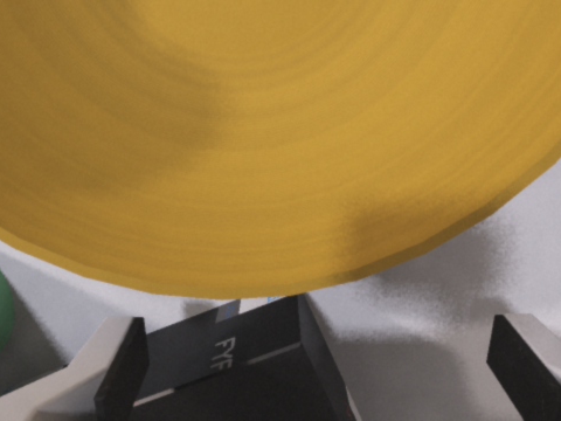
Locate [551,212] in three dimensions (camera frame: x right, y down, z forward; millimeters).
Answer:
(89, 1, 154)

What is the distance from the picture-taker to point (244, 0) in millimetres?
129

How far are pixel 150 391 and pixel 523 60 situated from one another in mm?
130

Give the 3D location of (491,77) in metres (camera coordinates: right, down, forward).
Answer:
(0.051, -0.032, 0.113)

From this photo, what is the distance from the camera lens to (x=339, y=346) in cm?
17.0

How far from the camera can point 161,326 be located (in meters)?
0.167

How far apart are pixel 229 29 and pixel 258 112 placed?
2.5cm

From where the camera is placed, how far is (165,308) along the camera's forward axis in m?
0.164

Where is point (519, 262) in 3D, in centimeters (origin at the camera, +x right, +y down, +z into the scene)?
(8.2, 1.8, 15.9)

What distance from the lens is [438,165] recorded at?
11.4cm

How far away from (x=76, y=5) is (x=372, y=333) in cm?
14.2

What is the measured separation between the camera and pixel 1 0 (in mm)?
119

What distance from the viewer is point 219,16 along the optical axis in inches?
5.12

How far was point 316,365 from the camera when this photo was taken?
0.131 m

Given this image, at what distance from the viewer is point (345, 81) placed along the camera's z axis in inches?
5.19

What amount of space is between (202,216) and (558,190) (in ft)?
0.377

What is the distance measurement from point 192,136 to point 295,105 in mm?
31
